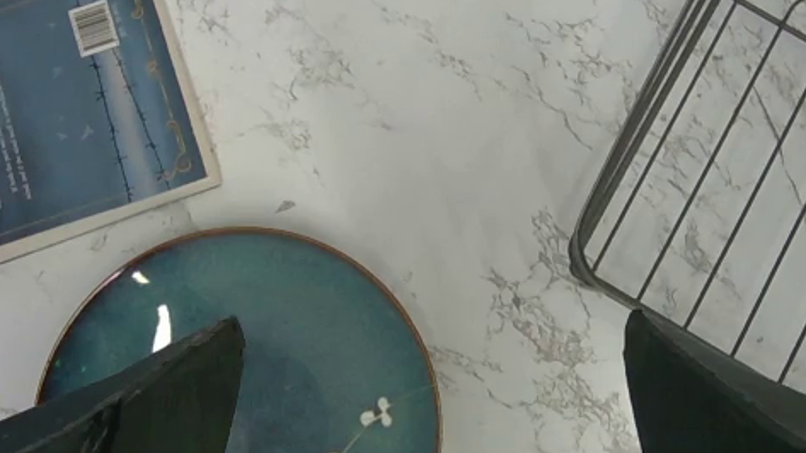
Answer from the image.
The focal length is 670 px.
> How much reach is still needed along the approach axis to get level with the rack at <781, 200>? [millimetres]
196 millimetres
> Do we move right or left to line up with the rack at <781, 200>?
right
